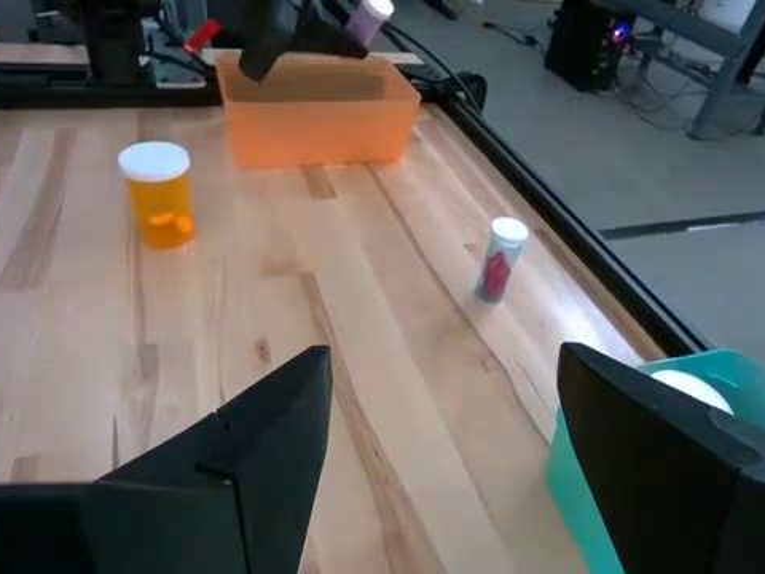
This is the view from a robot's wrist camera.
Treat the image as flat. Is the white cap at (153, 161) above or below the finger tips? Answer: above
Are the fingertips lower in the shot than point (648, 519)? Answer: no
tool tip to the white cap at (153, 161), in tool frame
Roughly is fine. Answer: left by 19 cm, up by 1 cm, forward by 26 cm
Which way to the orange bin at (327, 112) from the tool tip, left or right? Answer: left
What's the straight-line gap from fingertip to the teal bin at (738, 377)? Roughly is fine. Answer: approximately 25 cm
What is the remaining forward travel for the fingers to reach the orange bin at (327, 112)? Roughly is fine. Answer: approximately 41 cm
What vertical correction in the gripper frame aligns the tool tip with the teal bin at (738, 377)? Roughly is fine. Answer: down by 9 cm
